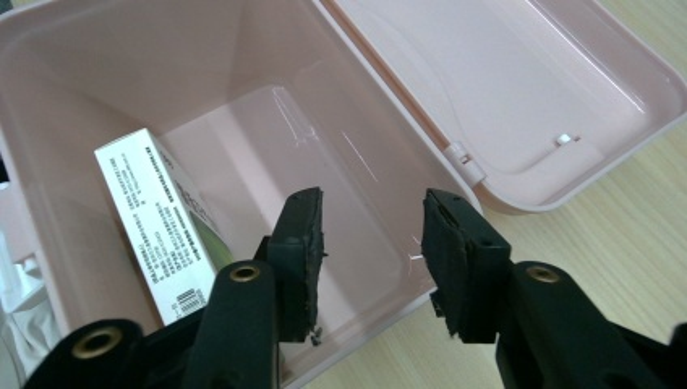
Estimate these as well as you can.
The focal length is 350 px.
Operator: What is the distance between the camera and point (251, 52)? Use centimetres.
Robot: 26.8 cm
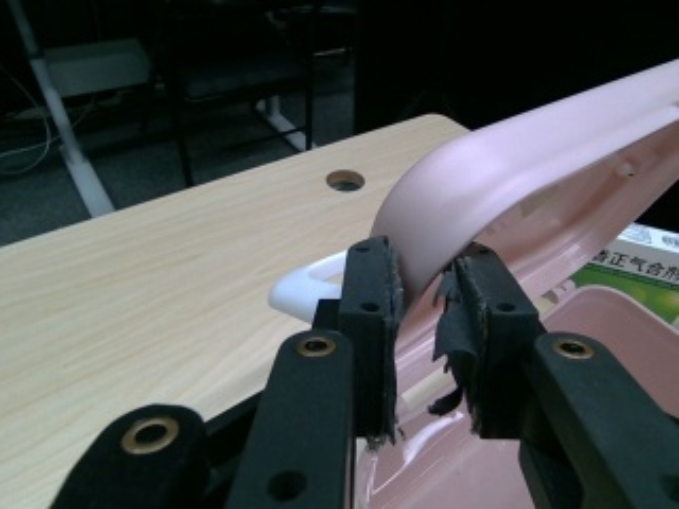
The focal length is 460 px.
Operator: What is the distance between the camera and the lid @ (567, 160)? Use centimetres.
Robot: 10.2 cm
